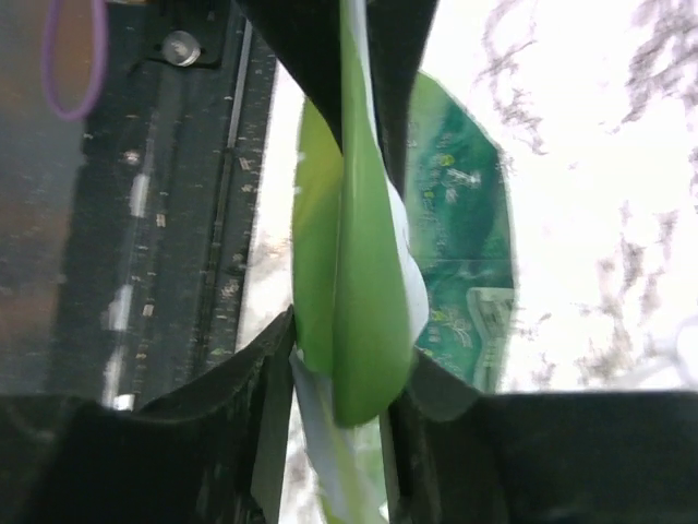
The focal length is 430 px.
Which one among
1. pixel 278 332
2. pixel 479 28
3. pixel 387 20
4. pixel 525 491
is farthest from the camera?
pixel 479 28

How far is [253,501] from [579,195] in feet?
1.12

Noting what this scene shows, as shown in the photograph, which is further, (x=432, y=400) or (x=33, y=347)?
(x=33, y=347)

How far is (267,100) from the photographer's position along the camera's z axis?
36.3 cm

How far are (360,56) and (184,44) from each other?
35.5 cm

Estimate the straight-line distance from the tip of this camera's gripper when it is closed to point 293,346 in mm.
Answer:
20

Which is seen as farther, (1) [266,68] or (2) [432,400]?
(1) [266,68]

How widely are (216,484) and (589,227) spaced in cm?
35.2

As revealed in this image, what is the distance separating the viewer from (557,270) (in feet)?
1.11

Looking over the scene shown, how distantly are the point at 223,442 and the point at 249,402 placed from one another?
16mm

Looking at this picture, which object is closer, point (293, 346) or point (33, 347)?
point (293, 346)

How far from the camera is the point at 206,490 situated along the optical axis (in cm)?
6.1

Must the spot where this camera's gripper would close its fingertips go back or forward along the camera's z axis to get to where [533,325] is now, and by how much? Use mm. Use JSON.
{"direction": "forward", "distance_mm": 188}

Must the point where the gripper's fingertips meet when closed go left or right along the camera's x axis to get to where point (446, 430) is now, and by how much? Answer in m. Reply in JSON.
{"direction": "right", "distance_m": 0.016}

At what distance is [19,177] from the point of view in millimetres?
366

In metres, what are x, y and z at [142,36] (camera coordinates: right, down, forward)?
(-0.181, -0.197, 0.366)

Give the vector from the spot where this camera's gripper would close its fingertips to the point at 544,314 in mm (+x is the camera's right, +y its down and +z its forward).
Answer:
(159, 20, 188)

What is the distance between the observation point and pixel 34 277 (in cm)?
36.0

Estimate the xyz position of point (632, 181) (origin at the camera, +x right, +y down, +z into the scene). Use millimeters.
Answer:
(224, -66, 339)

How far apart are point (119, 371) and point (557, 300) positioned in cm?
36.2

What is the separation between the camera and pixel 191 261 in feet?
1.17

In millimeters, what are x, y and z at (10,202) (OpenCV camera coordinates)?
(-295, -53, 365)

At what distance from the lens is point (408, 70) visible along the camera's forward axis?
8.3 cm

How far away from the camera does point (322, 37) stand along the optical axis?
0.07 meters

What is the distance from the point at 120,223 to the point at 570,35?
0.41 metres

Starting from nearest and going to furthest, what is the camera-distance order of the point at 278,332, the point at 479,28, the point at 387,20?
the point at 387,20
the point at 278,332
the point at 479,28

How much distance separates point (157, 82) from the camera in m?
0.36
